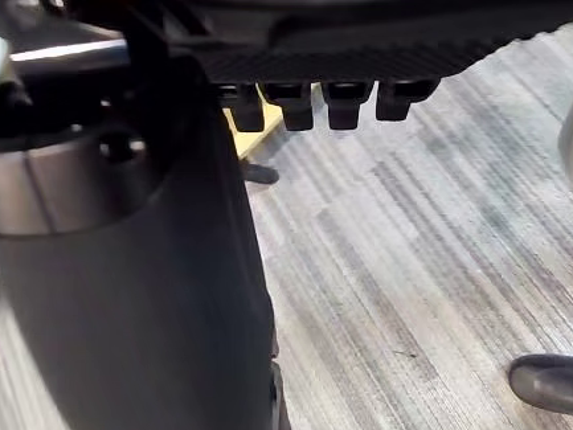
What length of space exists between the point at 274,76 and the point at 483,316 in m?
0.593

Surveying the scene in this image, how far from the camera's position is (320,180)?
688 millimetres

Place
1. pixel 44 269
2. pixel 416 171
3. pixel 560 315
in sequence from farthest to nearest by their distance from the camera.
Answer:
1. pixel 416 171
2. pixel 560 315
3. pixel 44 269

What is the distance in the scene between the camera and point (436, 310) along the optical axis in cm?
59.1

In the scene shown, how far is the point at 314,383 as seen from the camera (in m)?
0.680

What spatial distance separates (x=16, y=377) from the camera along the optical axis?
110.7 cm

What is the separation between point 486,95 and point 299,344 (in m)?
0.495

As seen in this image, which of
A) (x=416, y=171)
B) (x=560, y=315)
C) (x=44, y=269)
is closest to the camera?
(x=44, y=269)

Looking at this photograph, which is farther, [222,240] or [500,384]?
[500,384]

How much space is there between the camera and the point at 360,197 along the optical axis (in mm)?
653

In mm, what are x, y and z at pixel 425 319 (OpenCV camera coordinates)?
(206, 155, 598)

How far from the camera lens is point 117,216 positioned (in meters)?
0.045

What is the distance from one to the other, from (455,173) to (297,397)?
0.448m

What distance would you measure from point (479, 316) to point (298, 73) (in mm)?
591

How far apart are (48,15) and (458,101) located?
626 mm

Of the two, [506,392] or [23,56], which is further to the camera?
[506,392]

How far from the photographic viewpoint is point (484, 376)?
0.560 metres

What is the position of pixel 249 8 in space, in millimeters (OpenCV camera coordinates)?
(-4, -24, 45)

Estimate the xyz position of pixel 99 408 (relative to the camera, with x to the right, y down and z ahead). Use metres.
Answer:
(-0.022, 0.023, 0.051)

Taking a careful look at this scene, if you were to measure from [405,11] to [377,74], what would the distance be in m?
0.021

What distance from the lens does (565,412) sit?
510 mm

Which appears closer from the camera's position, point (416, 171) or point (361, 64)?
point (361, 64)

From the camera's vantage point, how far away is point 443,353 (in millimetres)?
585
